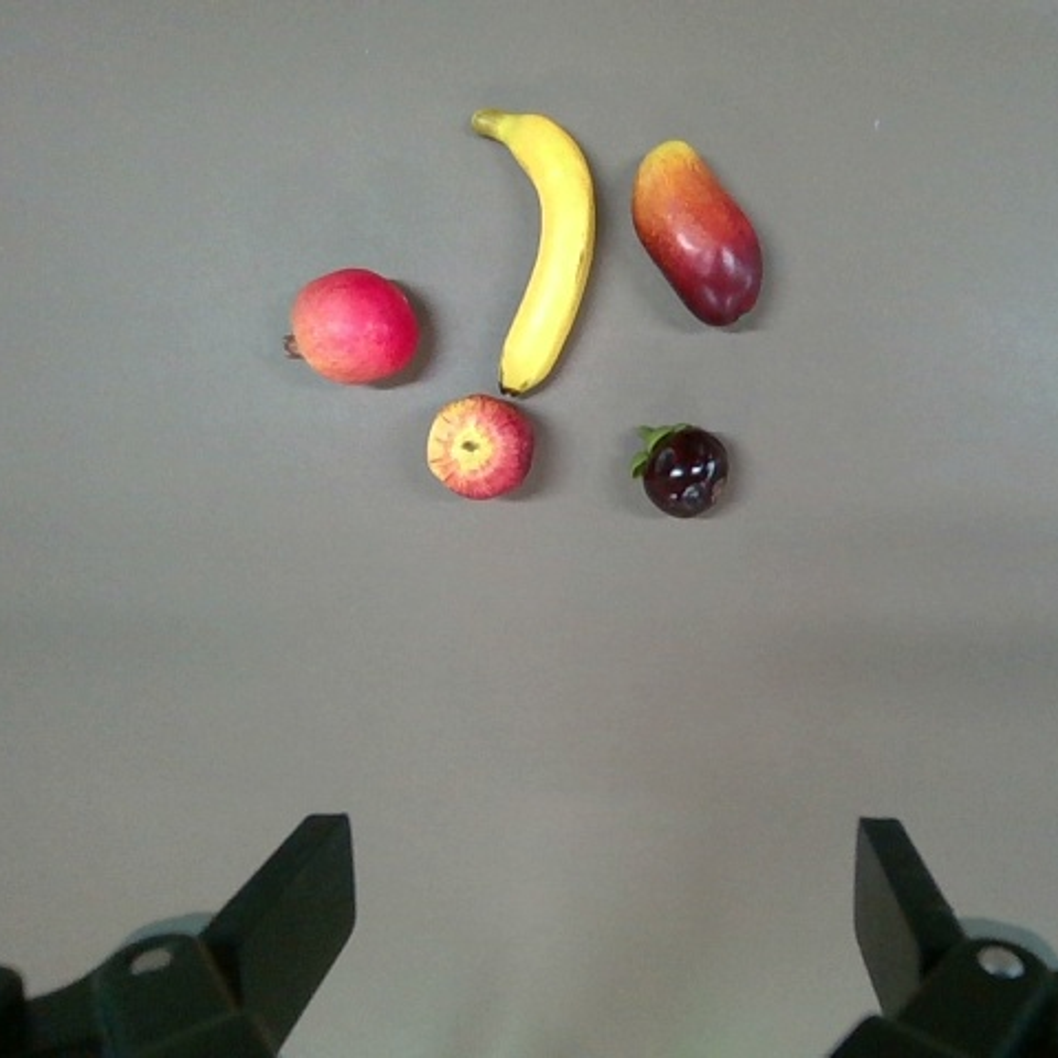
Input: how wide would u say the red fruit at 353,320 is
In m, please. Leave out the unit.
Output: 0.078
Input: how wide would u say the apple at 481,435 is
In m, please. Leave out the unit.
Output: 0.068
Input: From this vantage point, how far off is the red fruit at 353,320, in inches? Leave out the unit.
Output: 21.4
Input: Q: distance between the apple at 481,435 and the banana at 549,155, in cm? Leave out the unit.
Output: 18.7
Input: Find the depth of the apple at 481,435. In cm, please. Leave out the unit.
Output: 55.4
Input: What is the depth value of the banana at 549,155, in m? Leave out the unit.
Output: 0.553
